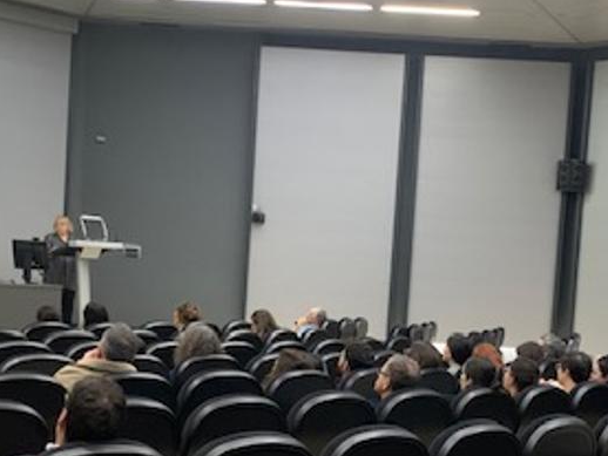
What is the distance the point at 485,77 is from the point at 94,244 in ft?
20.8

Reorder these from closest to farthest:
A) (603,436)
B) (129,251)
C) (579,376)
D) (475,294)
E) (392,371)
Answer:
(603,436) → (392,371) → (579,376) → (129,251) → (475,294)

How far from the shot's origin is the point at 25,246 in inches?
520

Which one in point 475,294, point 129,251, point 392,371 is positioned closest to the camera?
point 392,371

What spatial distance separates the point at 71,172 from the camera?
15258mm

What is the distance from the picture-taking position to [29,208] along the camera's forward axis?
14742mm

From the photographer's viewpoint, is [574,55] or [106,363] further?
[574,55]

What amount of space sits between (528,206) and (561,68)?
207 cm

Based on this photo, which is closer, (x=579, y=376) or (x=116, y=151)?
(x=579, y=376)

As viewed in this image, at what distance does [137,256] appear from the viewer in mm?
13711

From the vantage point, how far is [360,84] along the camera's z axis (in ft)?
50.5

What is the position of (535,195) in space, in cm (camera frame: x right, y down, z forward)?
(344, -48, 1510)

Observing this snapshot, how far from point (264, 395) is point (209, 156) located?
10.4m

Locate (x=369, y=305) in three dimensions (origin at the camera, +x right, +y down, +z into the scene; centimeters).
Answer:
(97, 115, 1509)

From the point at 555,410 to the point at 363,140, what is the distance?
391 inches

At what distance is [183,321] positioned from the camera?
30.6 feet

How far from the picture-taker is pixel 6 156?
14484 millimetres

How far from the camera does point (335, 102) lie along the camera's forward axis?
1542 centimetres

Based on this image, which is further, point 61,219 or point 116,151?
point 116,151

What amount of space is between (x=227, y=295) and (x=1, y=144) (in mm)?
3746

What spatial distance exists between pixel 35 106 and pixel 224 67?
2767 mm

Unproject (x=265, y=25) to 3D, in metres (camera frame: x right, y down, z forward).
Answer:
(-0.53, -2.89, 15.12)

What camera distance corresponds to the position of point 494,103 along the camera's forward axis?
597 inches
